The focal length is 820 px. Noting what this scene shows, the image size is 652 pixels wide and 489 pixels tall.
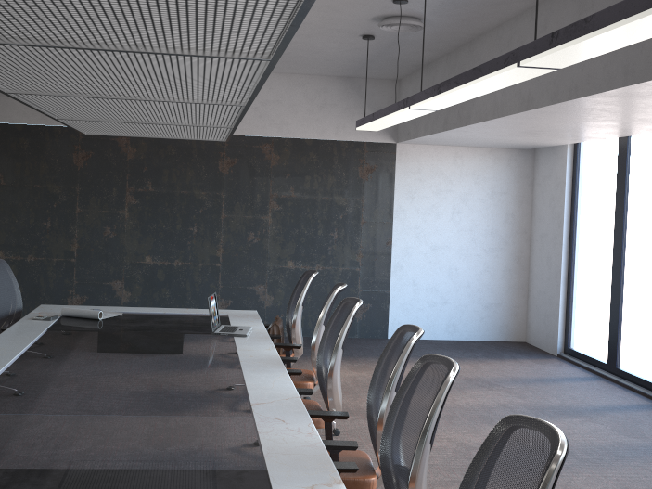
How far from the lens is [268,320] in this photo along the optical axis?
34.6ft

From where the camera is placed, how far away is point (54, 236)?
1005 centimetres

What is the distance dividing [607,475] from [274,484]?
3490mm

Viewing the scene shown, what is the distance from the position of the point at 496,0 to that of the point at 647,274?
3566 mm

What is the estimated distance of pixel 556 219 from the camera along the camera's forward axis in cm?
1023

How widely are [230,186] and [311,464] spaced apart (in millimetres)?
7369

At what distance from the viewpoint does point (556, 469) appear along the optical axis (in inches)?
88.0

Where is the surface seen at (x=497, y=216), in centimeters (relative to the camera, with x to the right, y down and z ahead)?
(225, -37, 1093)

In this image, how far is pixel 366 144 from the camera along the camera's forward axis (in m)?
10.6

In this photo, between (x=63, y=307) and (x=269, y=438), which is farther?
(x=63, y=307)

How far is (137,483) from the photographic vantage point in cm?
295

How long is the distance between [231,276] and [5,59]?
23.5ft

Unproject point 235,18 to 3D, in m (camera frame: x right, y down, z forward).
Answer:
(-0.27, -0.67, 2.40)

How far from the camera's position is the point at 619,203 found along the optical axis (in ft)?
29.3

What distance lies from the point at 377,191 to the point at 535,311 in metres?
2.56

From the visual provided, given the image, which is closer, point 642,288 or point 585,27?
point 585,27

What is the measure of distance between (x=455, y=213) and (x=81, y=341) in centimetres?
633

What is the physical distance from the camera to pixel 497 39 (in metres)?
7.16

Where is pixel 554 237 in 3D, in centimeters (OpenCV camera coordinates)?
(281, -10, 1029)

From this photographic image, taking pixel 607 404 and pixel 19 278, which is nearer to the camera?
pixel 607 404

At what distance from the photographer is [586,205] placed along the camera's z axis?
31.7ft

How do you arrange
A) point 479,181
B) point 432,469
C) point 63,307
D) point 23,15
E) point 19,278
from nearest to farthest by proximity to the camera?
1. point 23,15
2. point 432,469
3. point 63,307
4. point 19,278
5. point 479,181

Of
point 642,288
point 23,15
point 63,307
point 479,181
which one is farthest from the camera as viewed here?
point 479,181
